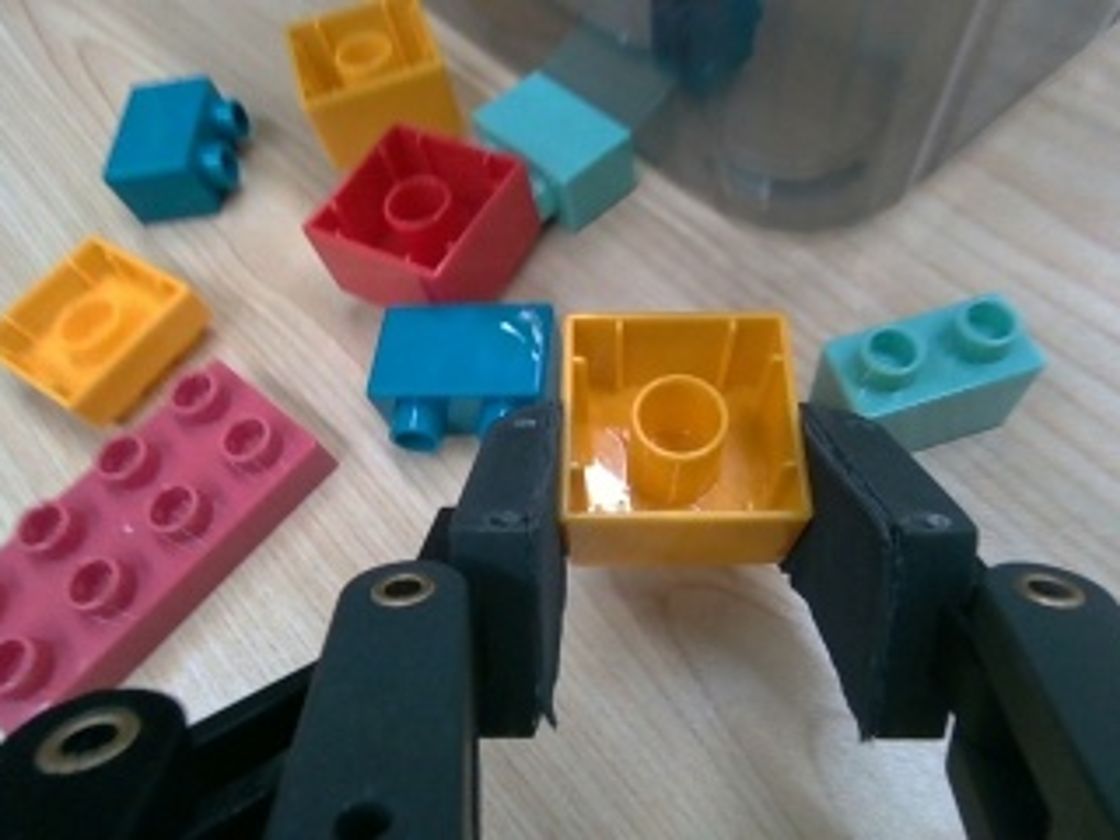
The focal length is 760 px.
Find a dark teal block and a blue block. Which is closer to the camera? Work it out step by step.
Dark teal block: pixel (173, 145), depth ≈ 16.9 cm
Blue block: pixel (456, 365), depth ≈ 13.2 cm
Comparison: 13.2 < 16.9
Closer to the camera: blue block
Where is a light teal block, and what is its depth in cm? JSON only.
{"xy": [929, 365], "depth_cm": 11.9}
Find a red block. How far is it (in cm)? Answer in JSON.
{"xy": [418, 215], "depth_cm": 15.0}
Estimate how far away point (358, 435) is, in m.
0.145
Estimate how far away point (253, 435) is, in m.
0.138
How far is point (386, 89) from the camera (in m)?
0.162
